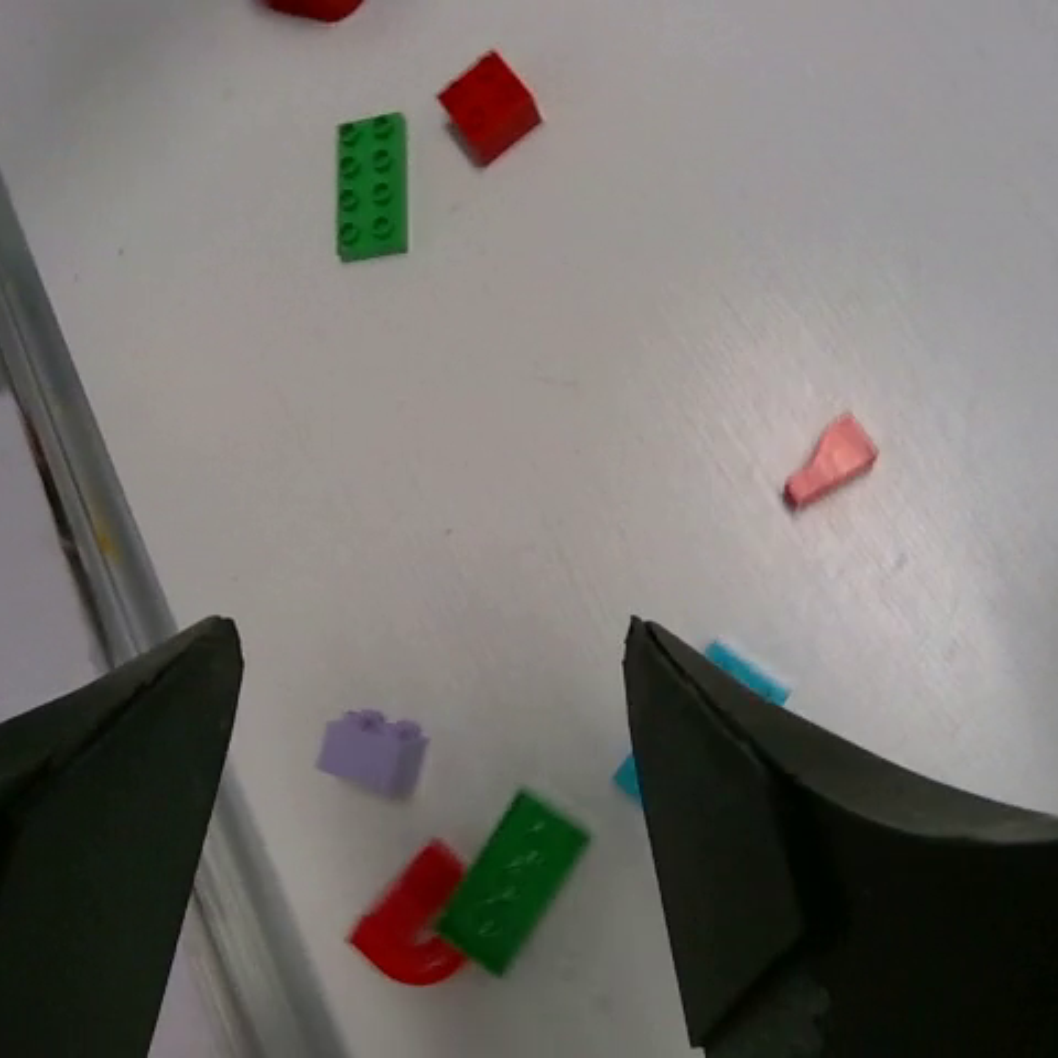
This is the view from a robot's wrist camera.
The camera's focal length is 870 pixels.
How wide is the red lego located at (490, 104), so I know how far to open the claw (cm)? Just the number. 3.2
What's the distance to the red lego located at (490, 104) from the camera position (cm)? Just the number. 36.2
